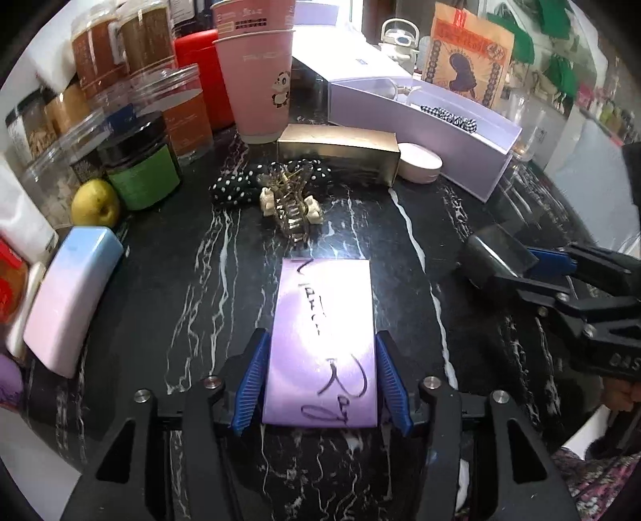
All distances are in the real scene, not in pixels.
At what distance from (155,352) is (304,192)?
147mm

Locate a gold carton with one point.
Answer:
(341, 152)

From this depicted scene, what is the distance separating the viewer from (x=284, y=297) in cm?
12.4

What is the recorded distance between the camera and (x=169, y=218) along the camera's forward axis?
18.2cm

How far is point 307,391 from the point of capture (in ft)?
0.319

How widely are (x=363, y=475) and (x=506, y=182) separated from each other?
33.7 cm

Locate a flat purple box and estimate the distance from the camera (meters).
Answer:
[323,345], 0.110 meters

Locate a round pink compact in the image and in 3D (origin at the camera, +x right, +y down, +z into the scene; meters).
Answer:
(421, 162), at (0.092, -0.098, 0.194)

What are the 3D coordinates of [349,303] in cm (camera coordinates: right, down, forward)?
(1.5, 1.6, 12.2)

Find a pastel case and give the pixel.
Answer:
[72,293]

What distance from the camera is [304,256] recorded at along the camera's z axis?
6.27 inches

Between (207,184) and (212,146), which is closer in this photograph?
(207,184)

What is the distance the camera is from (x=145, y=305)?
13.5 centimetres

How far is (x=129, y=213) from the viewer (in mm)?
188

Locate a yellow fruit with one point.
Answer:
(96, 202)

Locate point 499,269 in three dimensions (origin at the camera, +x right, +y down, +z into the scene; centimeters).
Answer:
(10.5, -0.1, 11.6)

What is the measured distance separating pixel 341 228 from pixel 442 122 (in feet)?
0.499

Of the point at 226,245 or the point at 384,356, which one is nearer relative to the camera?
the point at 384,356

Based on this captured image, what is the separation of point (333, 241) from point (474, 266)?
0.312 ft

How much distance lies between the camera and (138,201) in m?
0.175

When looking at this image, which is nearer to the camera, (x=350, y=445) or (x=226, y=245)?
(x=350, y=445)

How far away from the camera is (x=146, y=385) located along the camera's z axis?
0.349ft

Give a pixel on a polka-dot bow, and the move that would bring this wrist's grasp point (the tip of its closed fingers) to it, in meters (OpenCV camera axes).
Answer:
(236,184), offset (-0.064, -0.102, 0.045)
